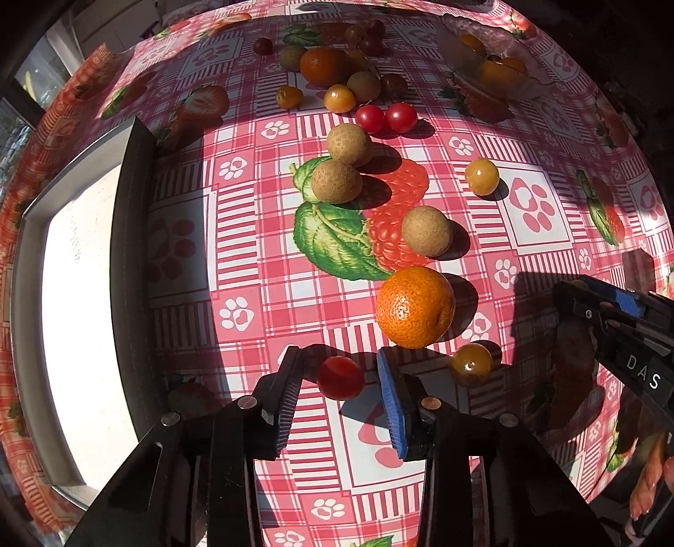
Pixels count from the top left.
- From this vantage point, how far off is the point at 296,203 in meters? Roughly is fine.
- 0.14 metres
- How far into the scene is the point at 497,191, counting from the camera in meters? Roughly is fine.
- 0.15 metres
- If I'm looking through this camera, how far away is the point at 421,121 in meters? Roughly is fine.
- 0.16 metres
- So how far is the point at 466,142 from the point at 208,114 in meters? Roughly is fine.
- 0.20 metres
